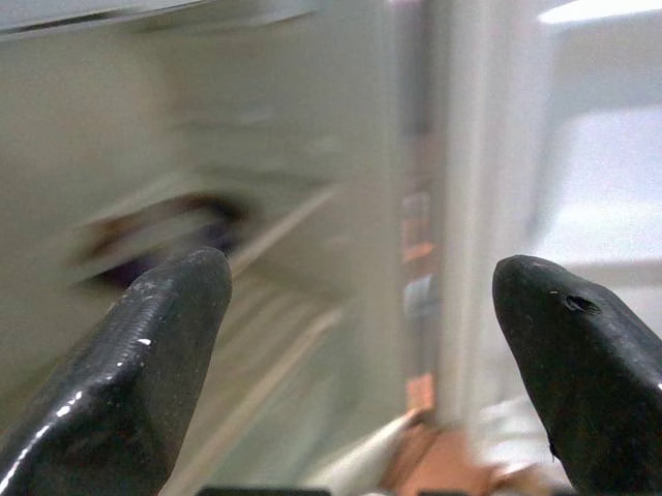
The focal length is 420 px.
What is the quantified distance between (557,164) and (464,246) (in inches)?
4.55

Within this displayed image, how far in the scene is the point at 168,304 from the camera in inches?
2.69

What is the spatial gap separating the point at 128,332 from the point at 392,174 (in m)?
0.402

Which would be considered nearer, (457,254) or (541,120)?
(541,120)

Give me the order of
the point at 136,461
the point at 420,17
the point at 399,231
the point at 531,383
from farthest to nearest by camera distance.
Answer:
1. the point at 399,231
2. the point at 420,17
3. the point at 531,383
4. the point at 136,461

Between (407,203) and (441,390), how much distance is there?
12.57 inches

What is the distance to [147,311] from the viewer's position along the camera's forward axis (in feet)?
0.216

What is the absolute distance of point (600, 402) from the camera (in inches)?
2.57

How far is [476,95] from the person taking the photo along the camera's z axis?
33.9 centimetres

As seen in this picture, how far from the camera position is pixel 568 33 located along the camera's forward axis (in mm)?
302

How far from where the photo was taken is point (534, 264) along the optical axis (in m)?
0.087

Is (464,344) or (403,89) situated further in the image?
(464,344)

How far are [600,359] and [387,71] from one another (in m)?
0.363

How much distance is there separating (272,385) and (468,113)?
34.4cm

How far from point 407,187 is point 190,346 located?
0.392 m

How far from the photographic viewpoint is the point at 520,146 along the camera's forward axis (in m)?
0.352

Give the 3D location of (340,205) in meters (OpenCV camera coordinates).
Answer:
(0.010, -0.052, 0.504)

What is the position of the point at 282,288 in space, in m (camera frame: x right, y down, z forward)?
(-0.070, 0.057, 0.593)

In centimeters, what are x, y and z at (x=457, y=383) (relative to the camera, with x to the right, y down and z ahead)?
(17.7, 19.3, 59.3)

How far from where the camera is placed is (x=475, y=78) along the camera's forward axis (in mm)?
332

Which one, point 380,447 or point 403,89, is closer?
point 403,89

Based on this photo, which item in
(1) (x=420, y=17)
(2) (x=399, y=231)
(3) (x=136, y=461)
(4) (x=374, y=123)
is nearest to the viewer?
(3) (x=136, y=461)

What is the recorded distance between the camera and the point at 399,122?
1.324 ft
